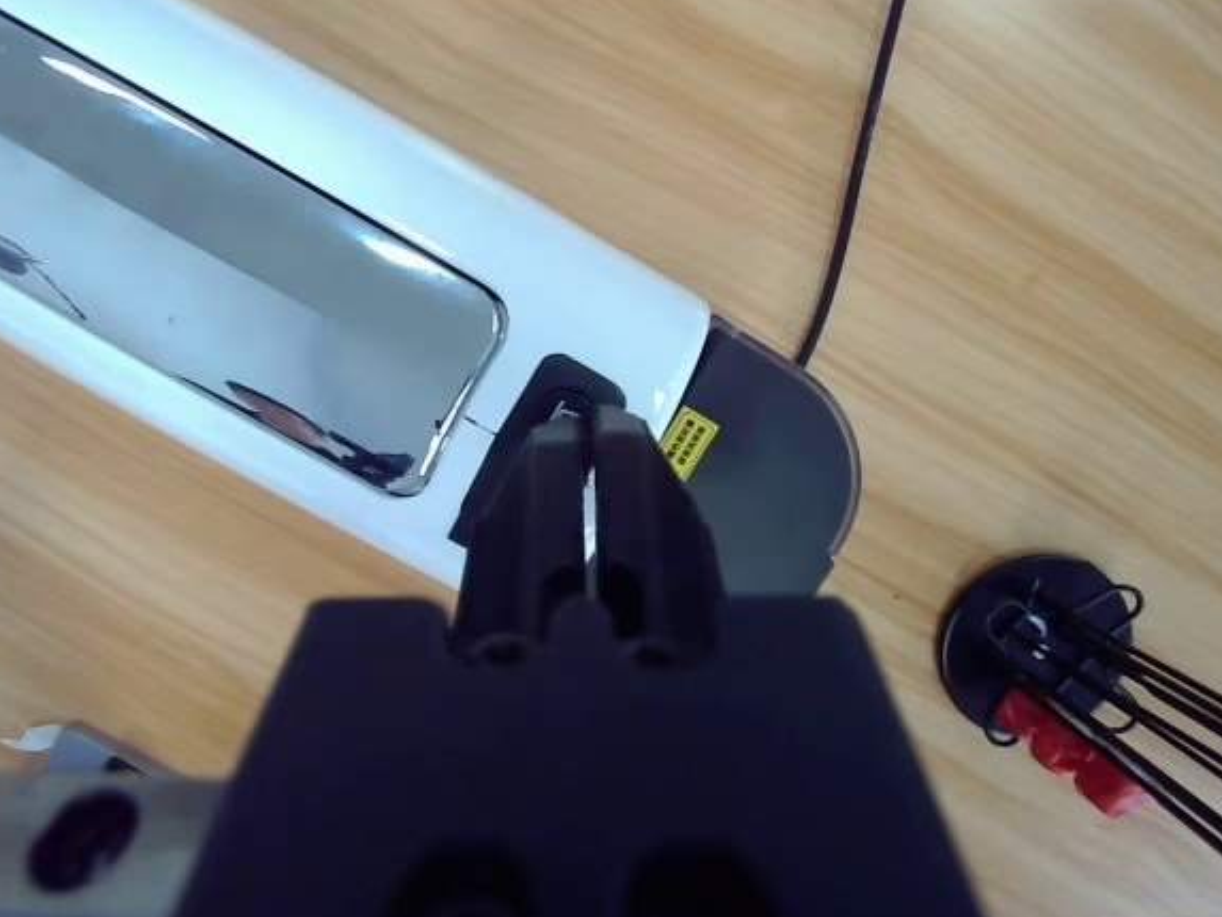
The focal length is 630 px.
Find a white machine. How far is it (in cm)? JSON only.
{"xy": [126, 186], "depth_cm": 13.0}
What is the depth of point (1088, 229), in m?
0.333
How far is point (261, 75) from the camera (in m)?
0.139
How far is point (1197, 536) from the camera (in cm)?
35.6
